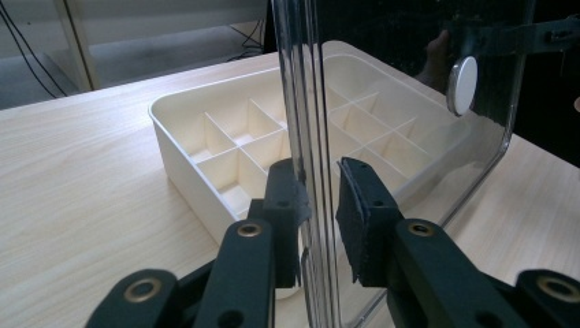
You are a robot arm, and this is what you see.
Question: At what distance from the camera does the spot at pixel (x=49, y=116) appear?
Answer: 0.332 meters

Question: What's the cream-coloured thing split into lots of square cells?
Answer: It's a compartment tray, like a plastic organizer box.

Question: depth from camera for the spot at pixel (x=100, y=33)
Answer: 1.260 meters

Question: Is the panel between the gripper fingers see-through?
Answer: Yes, it's transparent, and you can see things behind it.

Question: Depth of the spot at pixel (x=118, y=234) from the viewer?
Answer: 0.248 meters

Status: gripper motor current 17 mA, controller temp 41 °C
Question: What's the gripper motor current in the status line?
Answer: 17 mA

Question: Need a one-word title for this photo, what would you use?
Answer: Gripping

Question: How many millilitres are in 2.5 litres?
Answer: There are 2500 millilitres in 2.5 litres.

Question: From where this photo was taken, how far away is the tray at (x=226, y=144)?
Answer: 0.294 meters

